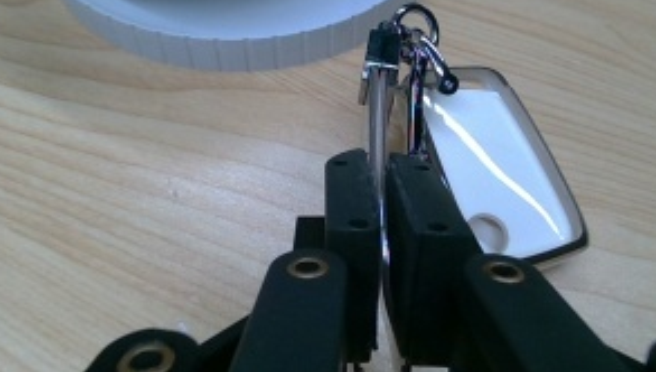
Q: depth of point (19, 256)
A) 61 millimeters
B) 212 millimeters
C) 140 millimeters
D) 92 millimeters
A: C
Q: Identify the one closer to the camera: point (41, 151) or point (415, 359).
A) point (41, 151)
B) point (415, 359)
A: B
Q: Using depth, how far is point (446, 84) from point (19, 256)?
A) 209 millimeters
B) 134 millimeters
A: B
